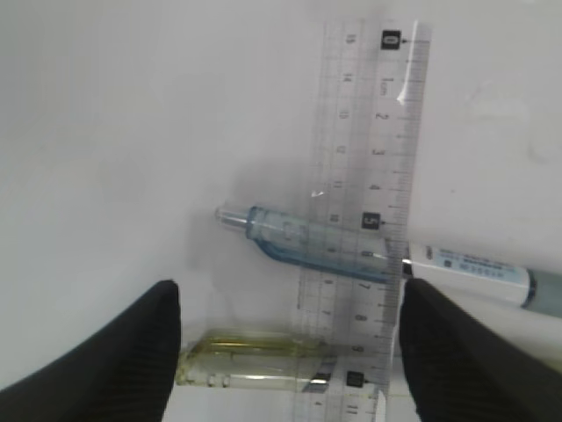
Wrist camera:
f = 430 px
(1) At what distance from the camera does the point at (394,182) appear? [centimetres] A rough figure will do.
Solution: 13
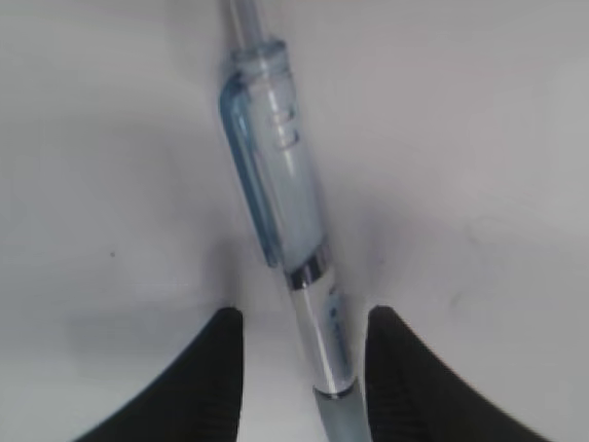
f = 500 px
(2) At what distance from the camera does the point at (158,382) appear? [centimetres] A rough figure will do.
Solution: 9
